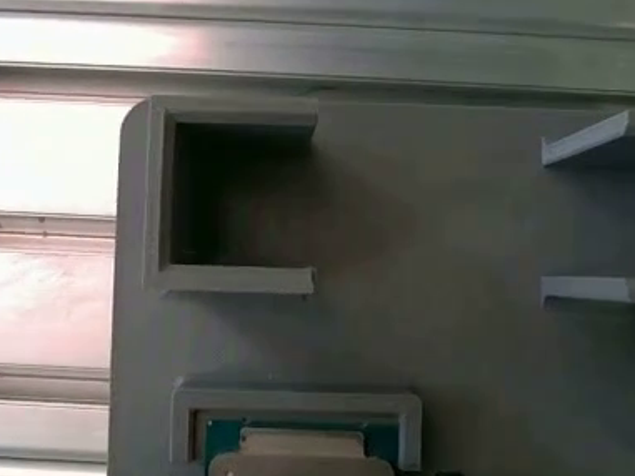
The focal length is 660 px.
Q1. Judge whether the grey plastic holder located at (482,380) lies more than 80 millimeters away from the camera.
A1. yes

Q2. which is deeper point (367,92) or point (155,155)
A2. point (367,92)

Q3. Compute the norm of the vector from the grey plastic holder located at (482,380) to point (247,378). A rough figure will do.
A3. 59 millimeters

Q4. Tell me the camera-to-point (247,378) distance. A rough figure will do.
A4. 164 millimeters

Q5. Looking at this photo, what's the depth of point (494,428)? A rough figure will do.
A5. 169 millimeters

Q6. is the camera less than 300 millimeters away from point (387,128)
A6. yes

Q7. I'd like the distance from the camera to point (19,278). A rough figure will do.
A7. 168 millimeters

